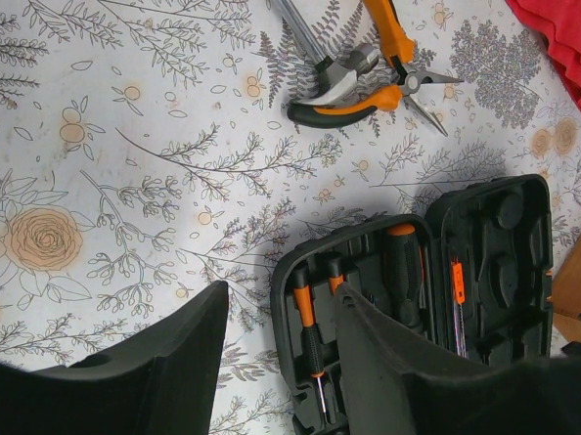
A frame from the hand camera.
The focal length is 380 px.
- Would moving the orange-handled pliers at pixel x=392, y=39 left or right bring it to the horizontal centre of the image?
= left
- Horizontally, is the gripper on the left of the small hammer at pixel x=350, y=70? Return a boolean.
= true
